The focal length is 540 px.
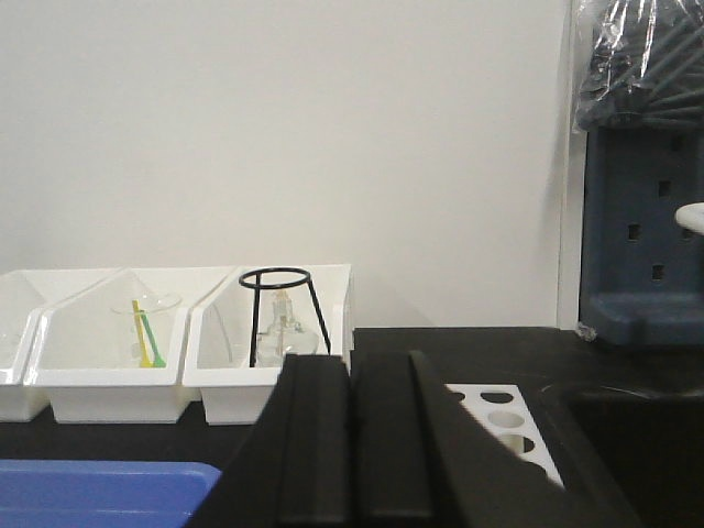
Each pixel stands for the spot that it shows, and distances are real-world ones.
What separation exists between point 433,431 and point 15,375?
1.896 feet

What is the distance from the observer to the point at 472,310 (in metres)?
0.793

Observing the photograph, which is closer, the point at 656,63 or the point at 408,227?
the point at 656,63

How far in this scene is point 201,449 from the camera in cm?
50.7

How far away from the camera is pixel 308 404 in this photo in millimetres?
93

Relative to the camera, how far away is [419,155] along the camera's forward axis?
0.756 m

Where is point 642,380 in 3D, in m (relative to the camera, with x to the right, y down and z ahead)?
(0.325, 0.148, 0.614)

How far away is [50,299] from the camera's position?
0.761 m

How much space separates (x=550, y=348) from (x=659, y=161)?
0.278m

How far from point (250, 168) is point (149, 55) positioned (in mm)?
203

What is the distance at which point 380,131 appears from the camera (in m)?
0.753

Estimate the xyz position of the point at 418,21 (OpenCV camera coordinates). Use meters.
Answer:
(0.089, -0.298, 0.724)

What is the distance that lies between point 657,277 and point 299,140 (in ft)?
1.700

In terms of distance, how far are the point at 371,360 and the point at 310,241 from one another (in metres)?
0.685

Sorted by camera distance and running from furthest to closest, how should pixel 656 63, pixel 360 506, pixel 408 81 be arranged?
1. pixel 408 81
2. pixel 656 63
3. pixel 360 506

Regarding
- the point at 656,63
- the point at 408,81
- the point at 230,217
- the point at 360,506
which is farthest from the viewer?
the point at 230,217

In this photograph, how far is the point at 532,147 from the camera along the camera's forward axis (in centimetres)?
74.4

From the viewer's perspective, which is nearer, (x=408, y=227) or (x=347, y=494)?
(x=347, y=494)

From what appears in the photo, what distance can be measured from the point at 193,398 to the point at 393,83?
1.545 feet

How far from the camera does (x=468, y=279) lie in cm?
78.5

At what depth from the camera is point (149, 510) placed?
42.2 centimetres

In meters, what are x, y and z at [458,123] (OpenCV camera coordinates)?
(0.146, -0.168, 0.745)
